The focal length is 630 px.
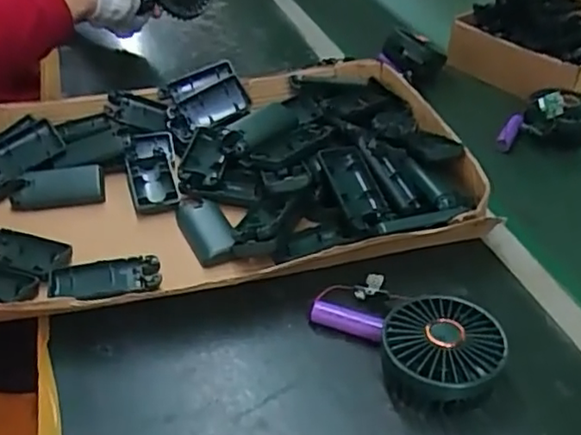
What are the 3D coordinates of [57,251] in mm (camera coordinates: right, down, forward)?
(-212, 31, 563)

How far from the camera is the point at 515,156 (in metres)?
0.74

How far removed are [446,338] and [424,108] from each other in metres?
0.33

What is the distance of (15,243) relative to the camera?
58.3 cm

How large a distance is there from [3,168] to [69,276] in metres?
0.19

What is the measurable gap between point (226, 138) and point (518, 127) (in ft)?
1.15

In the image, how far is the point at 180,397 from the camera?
45.7 cm

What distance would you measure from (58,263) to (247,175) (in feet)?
0.70

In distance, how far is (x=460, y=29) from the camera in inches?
35.11

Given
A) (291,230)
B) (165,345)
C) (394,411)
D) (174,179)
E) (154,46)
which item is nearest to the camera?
(394,411)

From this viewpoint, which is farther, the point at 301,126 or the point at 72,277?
the point at 301,126

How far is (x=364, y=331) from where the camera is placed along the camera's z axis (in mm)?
497

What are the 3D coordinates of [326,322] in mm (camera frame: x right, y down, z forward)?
(29, 86, 507)

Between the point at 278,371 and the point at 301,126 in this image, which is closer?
the point at 278,371

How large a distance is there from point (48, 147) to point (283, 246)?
11.64 inches

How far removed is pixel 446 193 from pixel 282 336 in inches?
8.25

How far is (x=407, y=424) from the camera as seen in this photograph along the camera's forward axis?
44.2cm

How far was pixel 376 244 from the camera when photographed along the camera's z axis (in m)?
0.54

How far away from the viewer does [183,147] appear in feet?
2.29

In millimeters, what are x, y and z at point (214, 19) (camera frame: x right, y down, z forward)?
(-128, -332, 1062)

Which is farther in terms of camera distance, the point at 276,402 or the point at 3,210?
the point at 3,210

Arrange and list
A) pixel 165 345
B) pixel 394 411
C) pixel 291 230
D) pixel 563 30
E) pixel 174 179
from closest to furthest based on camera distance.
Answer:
pixel 394 411
pixel 165 345
pixel 291 230
pixel 174 179
pixel 563 30

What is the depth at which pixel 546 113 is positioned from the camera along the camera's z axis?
739mm
